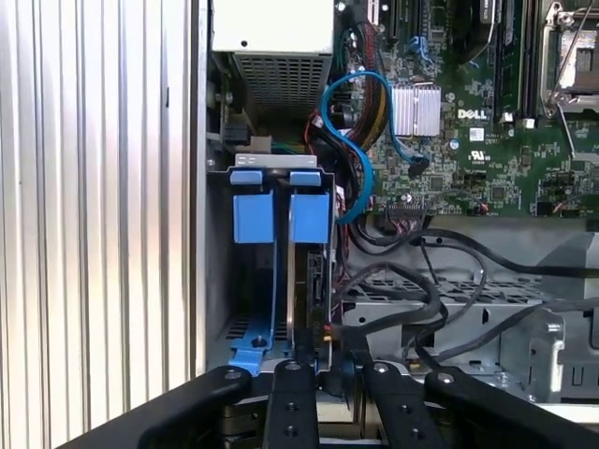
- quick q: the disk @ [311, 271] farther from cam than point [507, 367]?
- No.
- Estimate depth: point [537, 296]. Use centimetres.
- Maybe 28.2 centimetres.
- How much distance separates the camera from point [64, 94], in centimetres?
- Approximately 35.1 centimetres.
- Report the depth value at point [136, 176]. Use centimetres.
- The camera is 35.7 centimetres from point [136, 176].
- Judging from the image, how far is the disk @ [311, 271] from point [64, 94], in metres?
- Somewhere around 0.313 metres.
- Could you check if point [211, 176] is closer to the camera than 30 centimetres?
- Yes.
